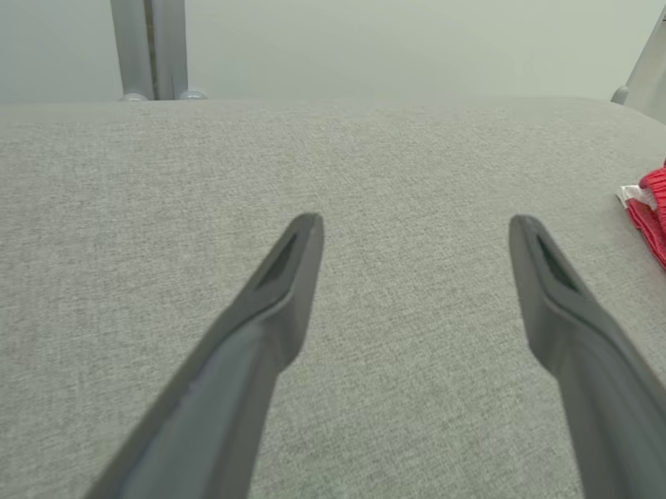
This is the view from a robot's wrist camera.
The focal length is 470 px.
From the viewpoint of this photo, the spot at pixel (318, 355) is 18.5 centimetres away.
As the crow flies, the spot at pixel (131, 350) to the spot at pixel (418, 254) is 13.0 centimetres.
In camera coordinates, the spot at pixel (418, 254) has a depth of 23.2 centimetres.
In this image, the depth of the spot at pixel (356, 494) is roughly 15.1 centimetres.
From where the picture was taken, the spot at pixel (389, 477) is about 15.6 centimetres away.
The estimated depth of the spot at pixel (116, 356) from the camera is 17.7 centimetres.
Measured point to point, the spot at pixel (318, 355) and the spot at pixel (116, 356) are 7.1 centimetres apart.
